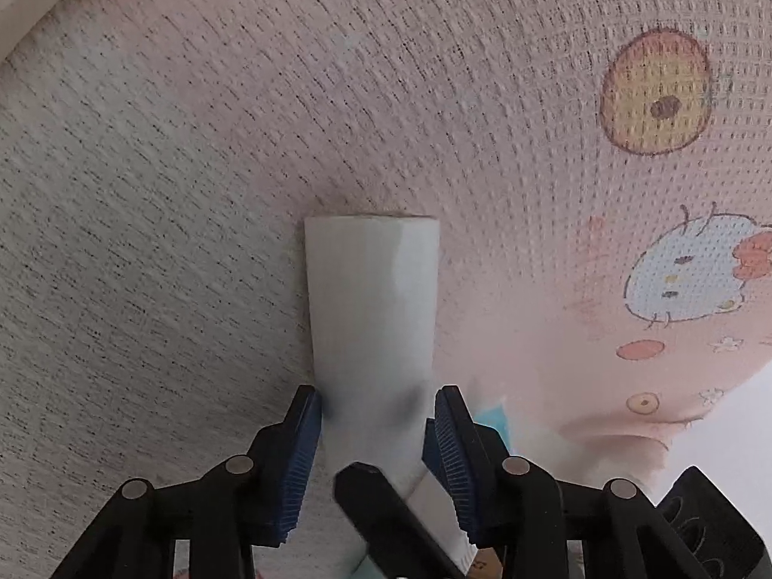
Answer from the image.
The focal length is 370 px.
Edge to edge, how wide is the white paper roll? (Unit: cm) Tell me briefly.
In reality, the white paper roll is 4.1cm wide.

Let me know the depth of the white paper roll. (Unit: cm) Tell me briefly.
From the viewpoint of this photo, the white paper roll is 10.6cm away.

